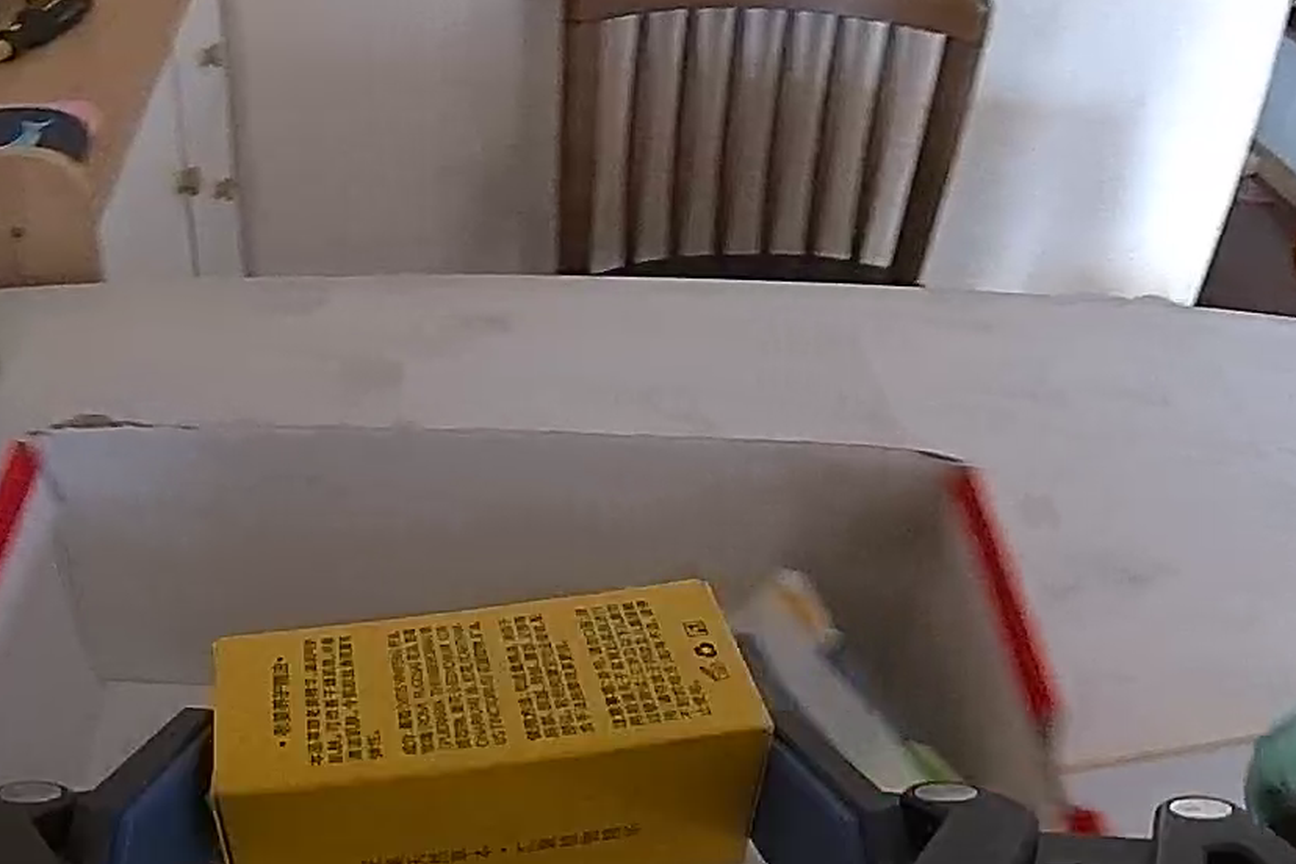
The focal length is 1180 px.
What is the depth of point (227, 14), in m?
1.118
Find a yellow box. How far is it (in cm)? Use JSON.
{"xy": [460, 761], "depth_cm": 12.9}
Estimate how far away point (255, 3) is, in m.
1.114
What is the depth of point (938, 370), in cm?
55.0
